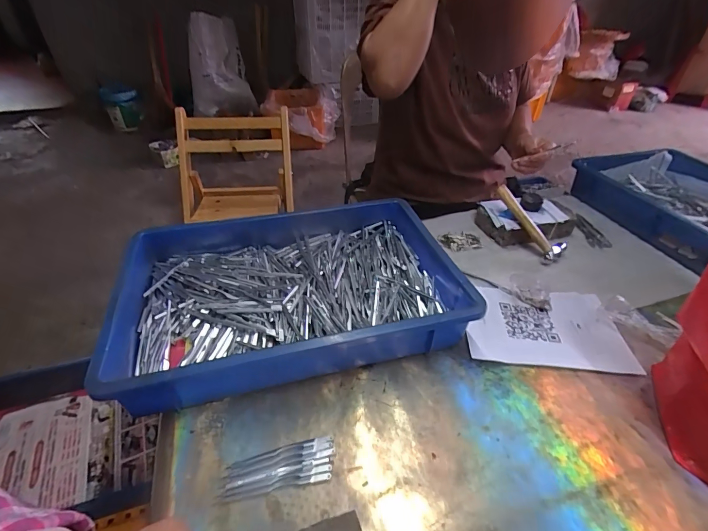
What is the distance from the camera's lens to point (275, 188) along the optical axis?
4.265 feet

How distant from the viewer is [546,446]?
391mm

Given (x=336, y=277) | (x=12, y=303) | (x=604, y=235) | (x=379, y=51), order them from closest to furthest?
(x=336, y=277) < (x=379, y=51) < (x=604, y=235) < (x=12, y=303)

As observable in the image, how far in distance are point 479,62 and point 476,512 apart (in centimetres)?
96.0

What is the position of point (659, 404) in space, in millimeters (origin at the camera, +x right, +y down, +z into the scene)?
(347, 158, 422)

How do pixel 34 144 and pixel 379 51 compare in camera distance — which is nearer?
pixel 379 51

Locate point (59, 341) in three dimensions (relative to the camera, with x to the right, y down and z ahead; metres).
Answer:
(-0.906, 0.234, 1.146)

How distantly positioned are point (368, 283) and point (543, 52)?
8.529 feet

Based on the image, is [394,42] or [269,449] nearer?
[269,449]

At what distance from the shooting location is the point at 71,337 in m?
1.150

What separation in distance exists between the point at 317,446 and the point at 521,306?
0.348 metres

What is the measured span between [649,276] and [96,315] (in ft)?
4.738

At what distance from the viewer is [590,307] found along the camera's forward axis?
0.539 m

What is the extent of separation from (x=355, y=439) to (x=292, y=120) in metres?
1.975

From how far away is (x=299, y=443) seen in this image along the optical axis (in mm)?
386

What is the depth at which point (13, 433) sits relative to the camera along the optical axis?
2.161 ft

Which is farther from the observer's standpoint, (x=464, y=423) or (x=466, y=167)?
(x=466, y=167)

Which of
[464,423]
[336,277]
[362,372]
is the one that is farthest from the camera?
[336,277]

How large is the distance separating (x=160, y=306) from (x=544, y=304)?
53.7 centimetres

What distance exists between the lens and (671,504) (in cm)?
34.6

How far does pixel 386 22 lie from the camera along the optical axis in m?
0.595

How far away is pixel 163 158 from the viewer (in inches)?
75.56

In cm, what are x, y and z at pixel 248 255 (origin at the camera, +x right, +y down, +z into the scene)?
(-16.5, -1.6, 58.5)
